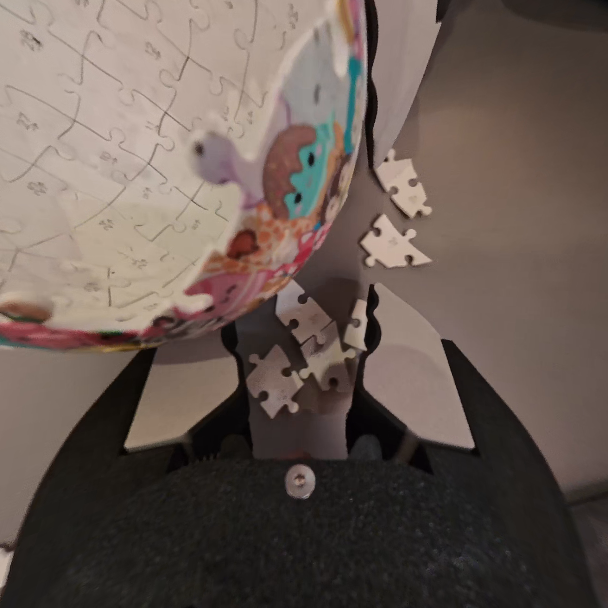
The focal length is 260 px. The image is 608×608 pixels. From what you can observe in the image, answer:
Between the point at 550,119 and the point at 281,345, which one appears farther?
the point at 550,119

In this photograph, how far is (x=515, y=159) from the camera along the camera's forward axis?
168 mm

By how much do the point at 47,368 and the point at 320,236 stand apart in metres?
0.160

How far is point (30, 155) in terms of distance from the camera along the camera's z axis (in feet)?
0.274

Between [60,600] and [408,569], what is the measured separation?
0.051 metres

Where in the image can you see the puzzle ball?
(131, 148)

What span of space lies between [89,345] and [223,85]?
0.099 meters

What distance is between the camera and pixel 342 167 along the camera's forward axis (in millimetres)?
61

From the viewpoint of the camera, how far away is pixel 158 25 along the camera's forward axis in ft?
0.323

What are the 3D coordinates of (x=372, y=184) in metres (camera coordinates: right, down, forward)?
(0.042, -0.074, 0.157)

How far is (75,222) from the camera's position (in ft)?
0.298

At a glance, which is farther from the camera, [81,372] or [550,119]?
[550,119]

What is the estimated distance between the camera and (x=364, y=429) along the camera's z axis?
7.4cm

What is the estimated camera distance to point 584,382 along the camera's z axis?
166 mm

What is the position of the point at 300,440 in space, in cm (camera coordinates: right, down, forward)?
(-0.2, 7.7, 14.5)

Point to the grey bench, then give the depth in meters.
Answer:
(526, 230), 0.167 meters

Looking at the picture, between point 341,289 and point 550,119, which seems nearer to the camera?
point 341,289

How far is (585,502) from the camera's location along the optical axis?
0.533ft

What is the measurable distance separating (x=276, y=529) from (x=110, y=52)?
12.1 centimetres
